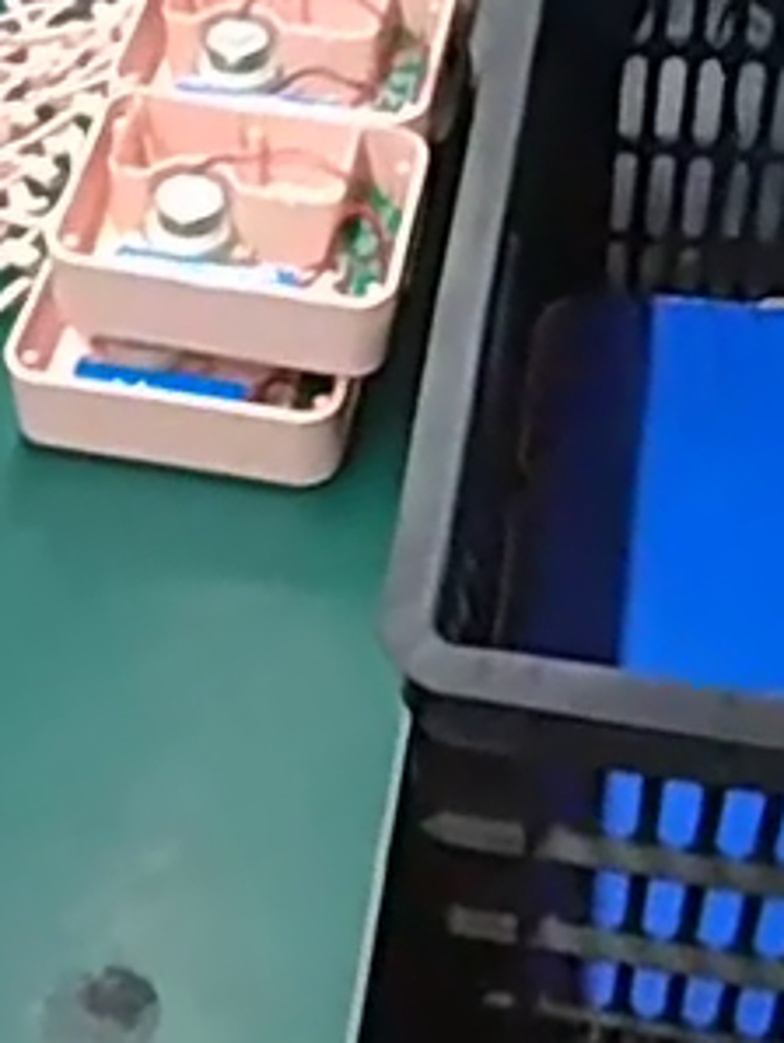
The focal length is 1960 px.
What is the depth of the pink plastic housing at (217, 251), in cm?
73.9
